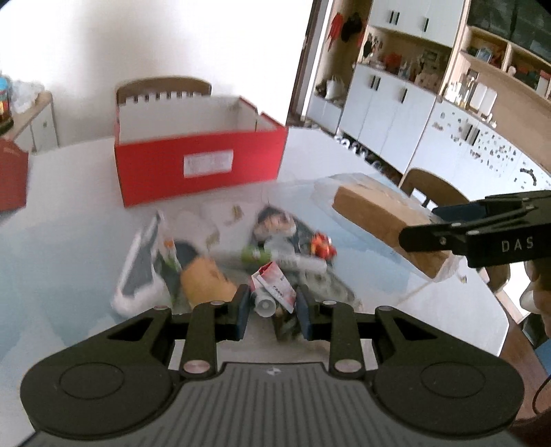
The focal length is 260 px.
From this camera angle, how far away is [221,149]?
0.377 meters

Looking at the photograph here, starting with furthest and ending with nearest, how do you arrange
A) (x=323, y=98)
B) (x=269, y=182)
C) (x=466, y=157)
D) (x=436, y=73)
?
(x=323, y=98) > (x=436, y=73) > (x=466, y=157) > (x=269, y=182)

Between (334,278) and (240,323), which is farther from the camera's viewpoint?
(334,278)

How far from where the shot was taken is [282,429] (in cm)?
3.9

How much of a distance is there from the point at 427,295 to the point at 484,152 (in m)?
1.776

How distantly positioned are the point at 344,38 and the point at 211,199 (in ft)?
10.523

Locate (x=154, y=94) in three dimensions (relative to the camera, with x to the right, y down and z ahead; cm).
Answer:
(-55.4, -63.3, 100.4)

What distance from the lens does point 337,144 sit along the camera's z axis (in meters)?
0.698

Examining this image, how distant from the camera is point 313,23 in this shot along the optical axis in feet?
7.763

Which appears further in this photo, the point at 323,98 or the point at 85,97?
the point at 323,98

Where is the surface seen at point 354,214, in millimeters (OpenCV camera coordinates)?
(65, -11, 197)

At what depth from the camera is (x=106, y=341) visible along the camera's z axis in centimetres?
6.1

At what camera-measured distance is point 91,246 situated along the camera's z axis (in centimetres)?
29.0

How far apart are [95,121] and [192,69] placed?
21.07 inches

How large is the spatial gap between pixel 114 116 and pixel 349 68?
2644 mm

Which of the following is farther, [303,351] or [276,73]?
[276,73]

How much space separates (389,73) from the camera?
1911 mm

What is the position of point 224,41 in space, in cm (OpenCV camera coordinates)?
(-23.0, -90.0, 98.4)

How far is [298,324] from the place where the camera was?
0.236m

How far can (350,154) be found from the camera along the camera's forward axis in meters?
0.671

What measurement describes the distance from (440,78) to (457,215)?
2.308 meters

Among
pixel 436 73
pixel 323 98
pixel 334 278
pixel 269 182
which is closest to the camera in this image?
pixel 334 278

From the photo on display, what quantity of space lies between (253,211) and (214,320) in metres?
0.323
